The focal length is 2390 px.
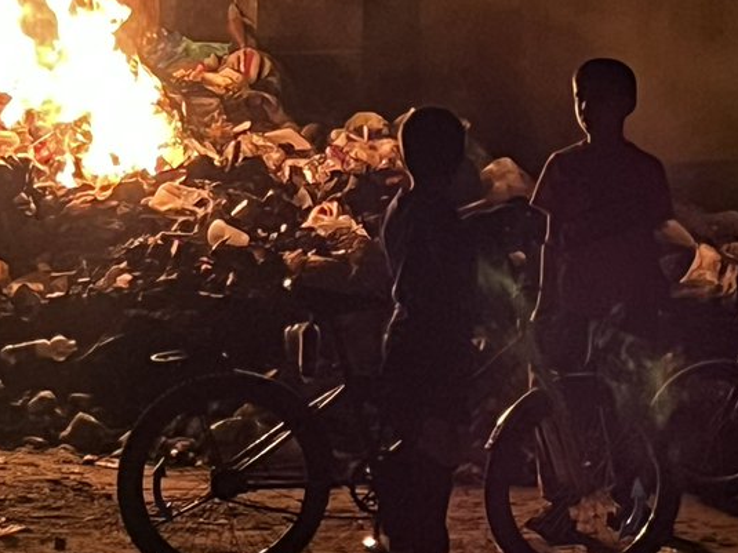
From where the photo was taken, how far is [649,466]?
7826 mm

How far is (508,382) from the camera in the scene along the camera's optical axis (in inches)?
406

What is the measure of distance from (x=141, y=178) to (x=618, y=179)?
491 centimetres

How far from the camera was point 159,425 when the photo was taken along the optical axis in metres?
7.56

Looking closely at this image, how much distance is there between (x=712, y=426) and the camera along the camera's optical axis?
8841 mm

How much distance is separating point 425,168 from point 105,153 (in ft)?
19.0

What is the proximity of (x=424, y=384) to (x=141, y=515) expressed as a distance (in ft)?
3.26

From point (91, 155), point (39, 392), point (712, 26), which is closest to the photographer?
point (39, 392)

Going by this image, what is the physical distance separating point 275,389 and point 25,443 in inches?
110

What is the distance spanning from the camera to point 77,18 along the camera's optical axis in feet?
46.2

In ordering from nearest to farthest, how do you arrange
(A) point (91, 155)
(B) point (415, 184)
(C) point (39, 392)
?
(B) point (415, 184) < (C) point (39, 392) < (A) point (91, 155)

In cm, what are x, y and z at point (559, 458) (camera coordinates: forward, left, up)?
(773, -61, -59)

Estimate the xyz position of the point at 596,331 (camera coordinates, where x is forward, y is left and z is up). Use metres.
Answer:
(8.28, -0.79, -0.19)

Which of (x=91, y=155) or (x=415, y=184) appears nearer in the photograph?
(x=415, y=184)

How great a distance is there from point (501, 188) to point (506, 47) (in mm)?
1895

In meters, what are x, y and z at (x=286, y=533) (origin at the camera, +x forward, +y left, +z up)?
(7.80, 0.27, -0.83)

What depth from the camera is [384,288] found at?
11336 mm

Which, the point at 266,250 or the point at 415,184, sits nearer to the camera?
the point at 415,184

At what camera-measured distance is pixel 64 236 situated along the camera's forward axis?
1206 centimetres

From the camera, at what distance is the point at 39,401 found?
10.3 metres

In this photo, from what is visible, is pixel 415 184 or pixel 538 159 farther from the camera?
pixel 538 159

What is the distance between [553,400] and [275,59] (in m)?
7.25

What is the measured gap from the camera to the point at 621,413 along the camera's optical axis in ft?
25.8
